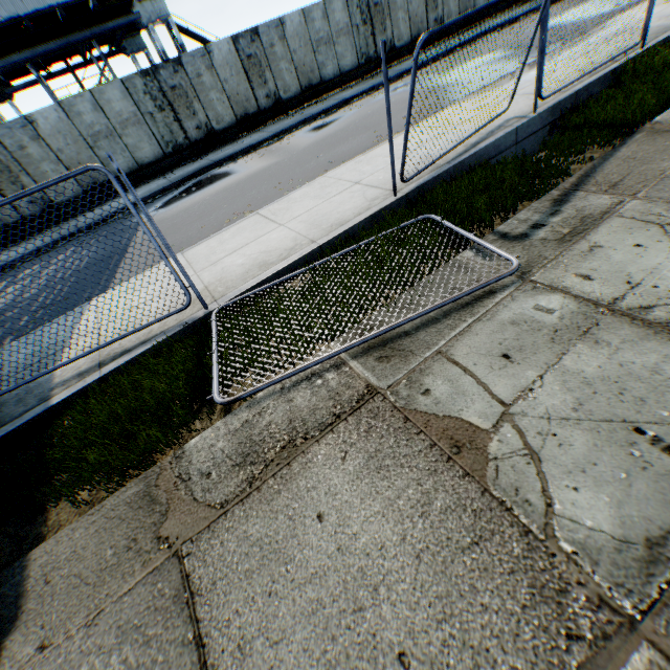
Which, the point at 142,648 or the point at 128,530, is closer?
the point at 142,648

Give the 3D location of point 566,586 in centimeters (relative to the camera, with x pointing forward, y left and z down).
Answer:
(178, -123, 134)

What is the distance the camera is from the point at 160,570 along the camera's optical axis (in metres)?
2.47

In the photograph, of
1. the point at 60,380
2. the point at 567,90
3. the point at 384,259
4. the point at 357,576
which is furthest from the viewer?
the point at 567,90

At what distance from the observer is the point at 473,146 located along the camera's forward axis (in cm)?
658

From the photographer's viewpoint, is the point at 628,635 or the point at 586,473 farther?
the point at 586,473

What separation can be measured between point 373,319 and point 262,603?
8.69 ft

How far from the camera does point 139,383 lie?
4.35 m

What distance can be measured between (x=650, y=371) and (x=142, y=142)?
17.9 m

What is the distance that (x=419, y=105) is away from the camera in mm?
11070

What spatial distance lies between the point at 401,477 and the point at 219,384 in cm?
222

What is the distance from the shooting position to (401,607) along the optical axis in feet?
6.29

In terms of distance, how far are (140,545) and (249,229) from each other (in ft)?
18.8

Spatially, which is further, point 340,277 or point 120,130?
point 120,130

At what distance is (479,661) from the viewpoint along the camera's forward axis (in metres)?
1.68

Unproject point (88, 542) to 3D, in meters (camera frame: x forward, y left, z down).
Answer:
(2.81, 2.07, 1.74)

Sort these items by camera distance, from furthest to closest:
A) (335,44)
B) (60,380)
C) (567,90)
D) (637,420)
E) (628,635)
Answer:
1. (335,44)
2. (567,90)
3. (60,380)
4. (637,420)
5. (628,635)

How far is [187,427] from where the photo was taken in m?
3.59

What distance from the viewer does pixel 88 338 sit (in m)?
5.53

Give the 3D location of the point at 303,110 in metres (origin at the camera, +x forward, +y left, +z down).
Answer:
(16.34, 1.56, -10.96)

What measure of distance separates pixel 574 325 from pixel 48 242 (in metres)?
15.5

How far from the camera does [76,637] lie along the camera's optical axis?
7.59ft

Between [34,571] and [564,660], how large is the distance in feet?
12.5
